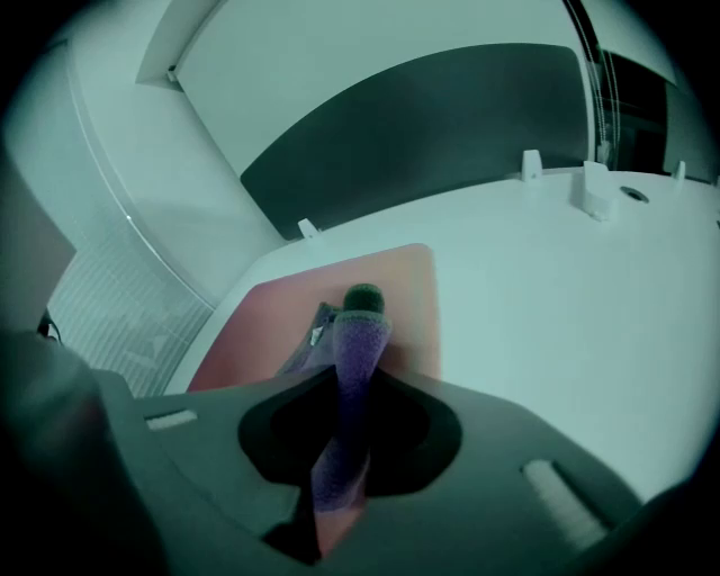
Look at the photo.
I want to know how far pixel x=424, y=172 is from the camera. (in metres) The z-distance from the camera to pixel x=424, y=172 is 0.295 m.
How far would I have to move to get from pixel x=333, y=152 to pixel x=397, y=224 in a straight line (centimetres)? The distance from pixel x=333, y=152 to pixel x=397, y=224 is 20.4 cm.
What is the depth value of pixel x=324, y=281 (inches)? Relative to the camera, pixel x=324, y=281 sits at a depth of 11.1 in.
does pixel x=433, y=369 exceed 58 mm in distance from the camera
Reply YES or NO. YES
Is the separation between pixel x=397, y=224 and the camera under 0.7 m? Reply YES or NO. YES
